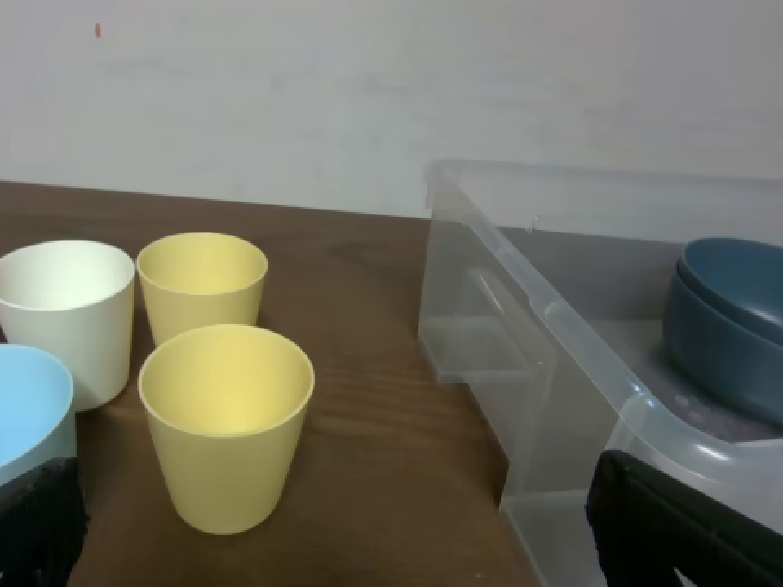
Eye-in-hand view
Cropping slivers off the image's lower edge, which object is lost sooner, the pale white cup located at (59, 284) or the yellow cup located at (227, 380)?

the yellow cup

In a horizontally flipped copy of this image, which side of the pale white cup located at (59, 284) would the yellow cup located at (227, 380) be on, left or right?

left

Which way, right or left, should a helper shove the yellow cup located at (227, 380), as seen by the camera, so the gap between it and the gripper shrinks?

right

